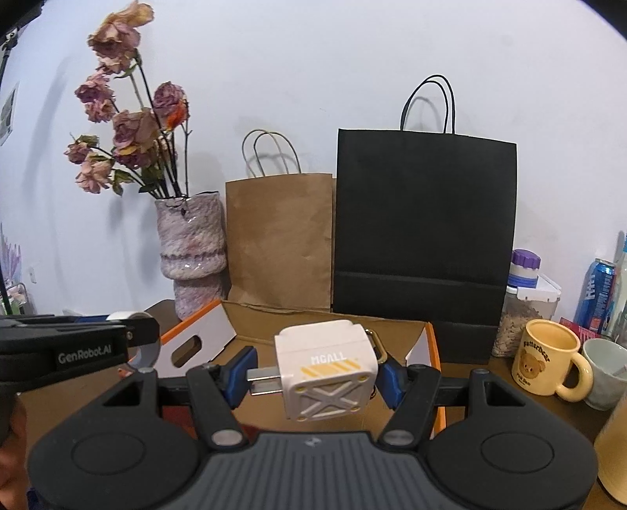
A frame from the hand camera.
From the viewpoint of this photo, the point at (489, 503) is 1.3 inches away.
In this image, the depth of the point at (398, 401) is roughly 3.7 inches.
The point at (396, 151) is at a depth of 13.7 inches.
